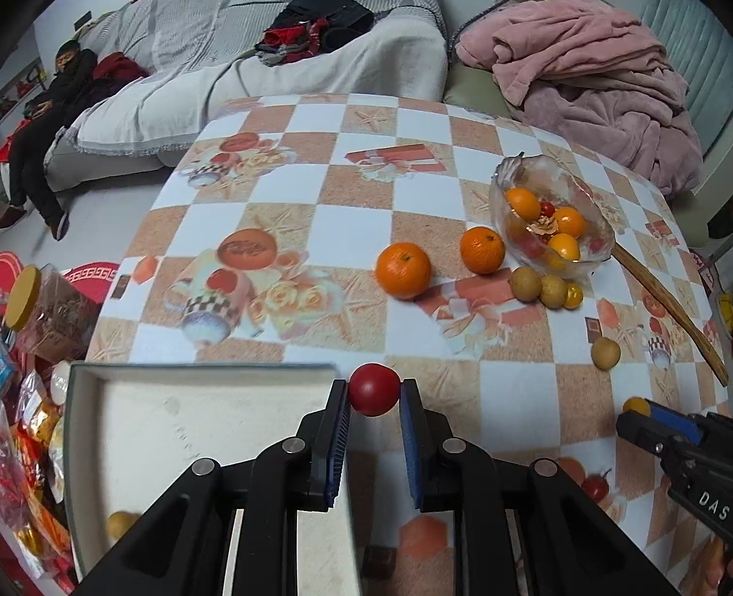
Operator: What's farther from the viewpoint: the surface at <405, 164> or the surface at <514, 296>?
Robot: surface at <405, 164>
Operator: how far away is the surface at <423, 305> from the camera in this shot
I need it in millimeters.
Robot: 211
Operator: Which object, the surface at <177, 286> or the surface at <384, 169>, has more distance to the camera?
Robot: surface at <384, 169>
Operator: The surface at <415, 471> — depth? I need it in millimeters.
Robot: 68
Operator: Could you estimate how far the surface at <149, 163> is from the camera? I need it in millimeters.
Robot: 872
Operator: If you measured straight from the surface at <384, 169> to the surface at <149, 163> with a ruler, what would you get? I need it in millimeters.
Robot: 1145
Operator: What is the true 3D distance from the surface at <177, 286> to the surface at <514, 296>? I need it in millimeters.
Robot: 273
